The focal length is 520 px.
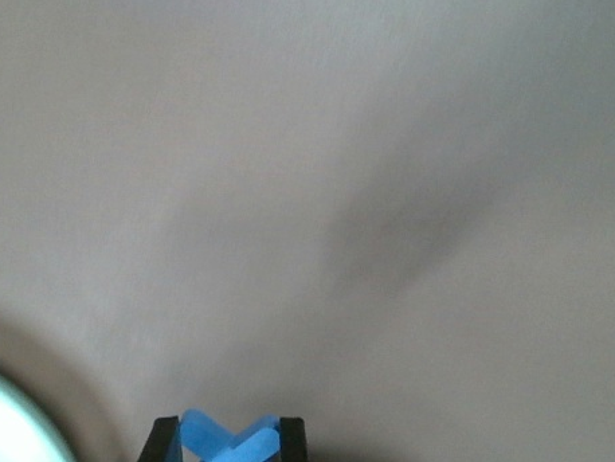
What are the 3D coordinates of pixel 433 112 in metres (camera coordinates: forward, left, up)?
(0.220, -0.051, 0.048)

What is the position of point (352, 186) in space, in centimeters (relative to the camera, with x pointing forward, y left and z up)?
(22.8, -1.9, 1.9)

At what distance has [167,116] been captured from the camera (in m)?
0.225

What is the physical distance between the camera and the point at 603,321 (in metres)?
0.236

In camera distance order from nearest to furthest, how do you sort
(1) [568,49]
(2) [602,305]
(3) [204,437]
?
1. (3) [204,437]
2. (1) [568,49]
3. (2) [602,305]

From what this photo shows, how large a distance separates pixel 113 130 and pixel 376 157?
117 mm

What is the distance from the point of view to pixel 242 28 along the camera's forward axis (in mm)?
216

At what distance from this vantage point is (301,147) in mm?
226

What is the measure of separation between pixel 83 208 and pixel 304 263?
106 mm

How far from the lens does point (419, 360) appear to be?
244 mm

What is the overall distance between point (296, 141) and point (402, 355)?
0.110 metres

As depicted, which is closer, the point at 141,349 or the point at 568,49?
the point at 568,49

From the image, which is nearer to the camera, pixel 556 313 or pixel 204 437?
pixel 204 437

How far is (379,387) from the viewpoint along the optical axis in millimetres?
248

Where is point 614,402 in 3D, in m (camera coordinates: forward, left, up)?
(0.244, -0.139, -0.078)

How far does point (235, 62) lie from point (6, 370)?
0.649 feet

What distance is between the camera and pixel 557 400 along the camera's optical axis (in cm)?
24.5

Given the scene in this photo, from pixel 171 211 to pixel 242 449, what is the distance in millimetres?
119

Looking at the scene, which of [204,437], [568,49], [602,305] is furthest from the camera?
[602,305]

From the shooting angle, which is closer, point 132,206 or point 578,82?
point 578,82

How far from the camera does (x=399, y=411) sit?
251 mm

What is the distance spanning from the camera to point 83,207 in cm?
23.6

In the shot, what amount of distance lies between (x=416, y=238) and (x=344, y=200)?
1.41 inches
